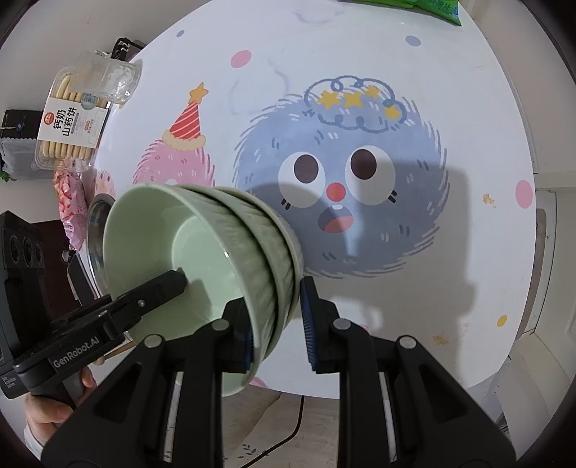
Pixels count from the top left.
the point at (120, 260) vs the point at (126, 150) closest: The point at (120, 260).
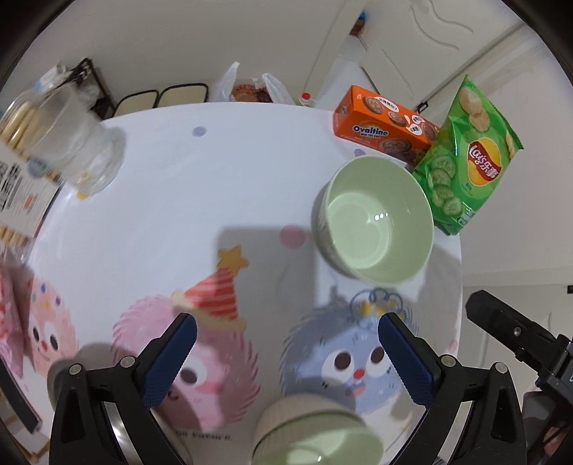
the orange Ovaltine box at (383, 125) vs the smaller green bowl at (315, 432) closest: The smaller green bowl.
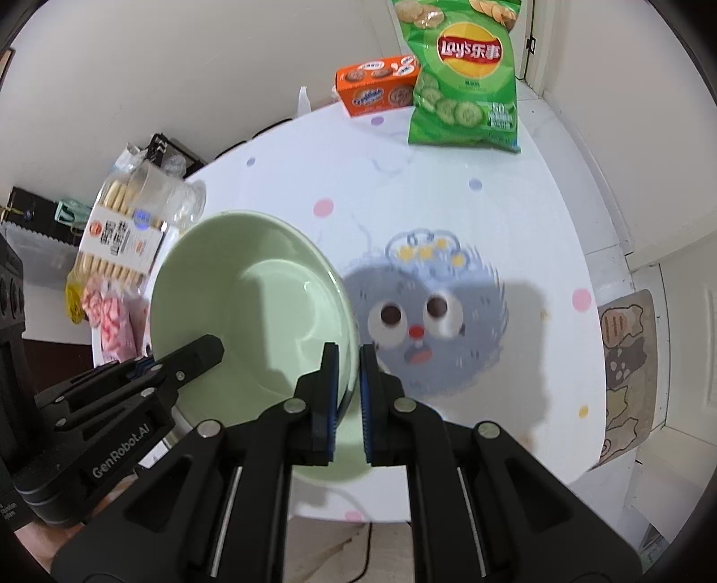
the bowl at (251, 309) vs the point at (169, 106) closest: The bowl at (251, 309).
